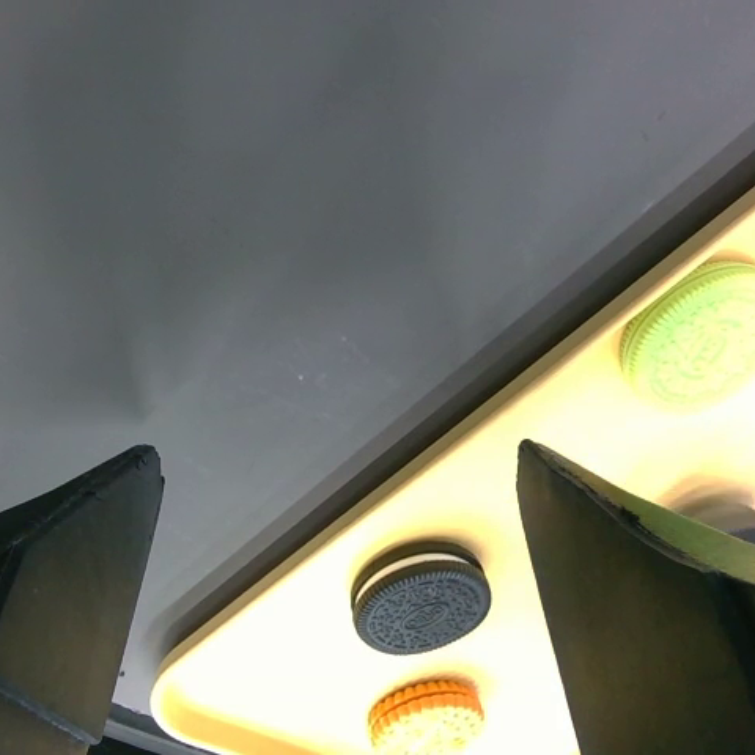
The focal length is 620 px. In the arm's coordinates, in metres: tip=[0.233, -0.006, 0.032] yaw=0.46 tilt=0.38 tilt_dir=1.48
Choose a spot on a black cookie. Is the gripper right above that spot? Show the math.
Black cookie: at (430, 593)
Going straight down, the gripper lands at: (321, 409)
Error right in the picture ≈ 0.031 m
Error up in the picture ≈ -0.067 m
Picture right, in the arm's axes = (cos(yaw), sin(yaw)) = (cos(0.46), sin(0.46)) = (0.896, 0.444)
Picture up, in the arm's axes = (-sin(yaw), cos(yaw)) = (-0.444, 0.896)
Move = error right × picture right + error up × picture up = 0.031 × (0.896, 0.444) + (-0.067) × (-0.444, 0.896) = (0.058, -0.046) m
Goal = tip + move = (0.233, -0.006) + (0.058, -0.046) = (0.291, -0.052) m
Length of the move = √(0.058² + (-0.046)²) = 0.074 m
Lined up (within 0.02 m)? 0.074 ≥ 0.02, so no
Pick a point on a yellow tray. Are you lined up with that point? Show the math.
Yellow tray: at (277, 677)
Going straight down, the gripper lands at: (321, 409)
Error right in the picture ≈ -0.019 m
Error up in the picture ≈ -0.118 m
Picture right, in the arm's axes = (cos(yaw), sin(yaw)) = (cos(0.46), sin(0.46)) = (0.896, 0.444)
Picture up, in the arm's axes = (-sin(yaw), cos(yaw)) = (-0.444, 0.896)
Move = error right × picture right + error up × picture up = -0.019 × (0.896, 0.444) + (-0.118) × (-0.444, 0.896) = (0.035, -0.114) m
Goal = tip + move = (0.233, -0.006) + (0.035, -0.114) = (0.268, -0.120) m
Length of the move = √(0.035² + (-0.114)²) = 0.119 m
Lined up (within 0.02 m)? 0.119 ≥ 0.02, so no
